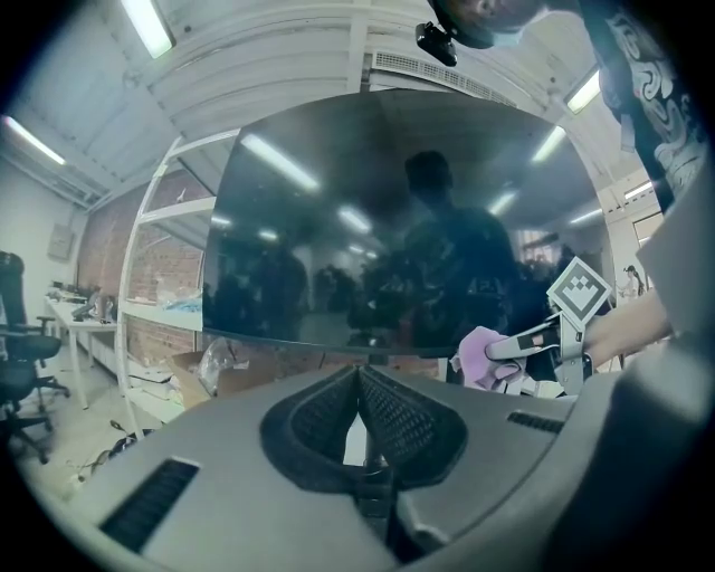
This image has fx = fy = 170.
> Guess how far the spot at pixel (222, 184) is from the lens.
40.7cm
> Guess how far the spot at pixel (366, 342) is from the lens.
31.4cm
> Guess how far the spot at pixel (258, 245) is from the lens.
37.3cm
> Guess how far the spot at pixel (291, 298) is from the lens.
35.1cm
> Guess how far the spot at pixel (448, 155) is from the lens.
30.9cm
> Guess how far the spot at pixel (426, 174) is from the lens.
31.6cm
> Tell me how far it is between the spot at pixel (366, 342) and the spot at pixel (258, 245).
33.9cm
